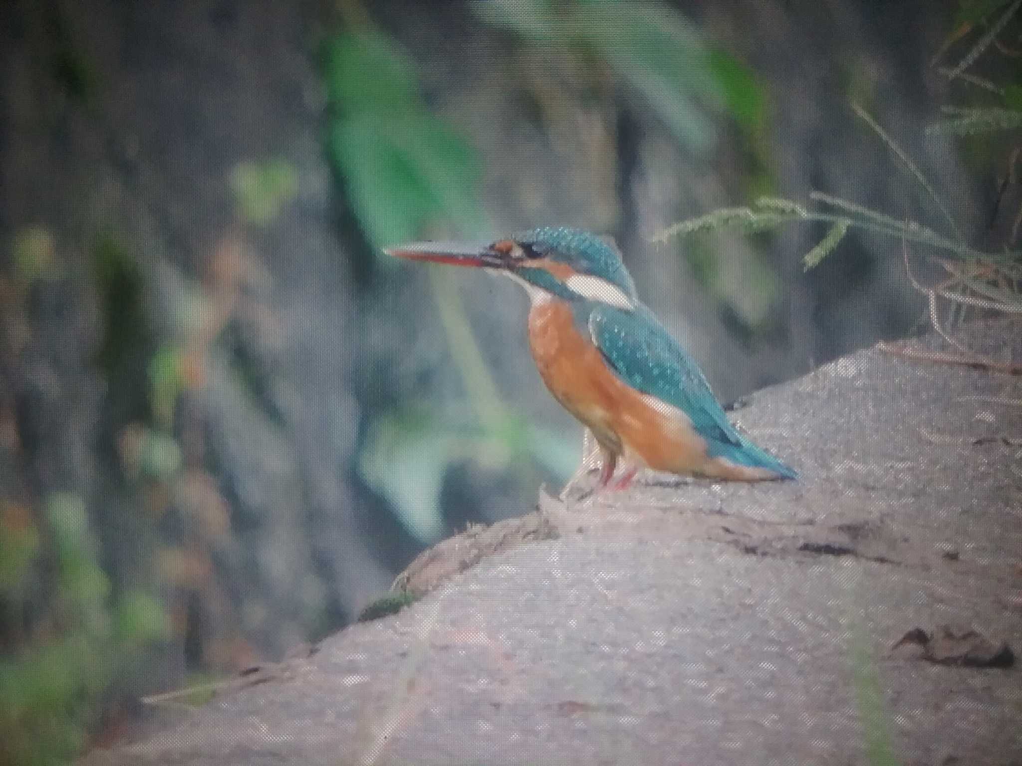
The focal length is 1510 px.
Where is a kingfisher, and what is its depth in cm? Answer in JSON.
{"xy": [612, 358], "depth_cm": 50.0}
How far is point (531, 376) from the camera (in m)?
0.503
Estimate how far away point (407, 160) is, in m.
0.501
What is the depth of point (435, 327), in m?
0.505
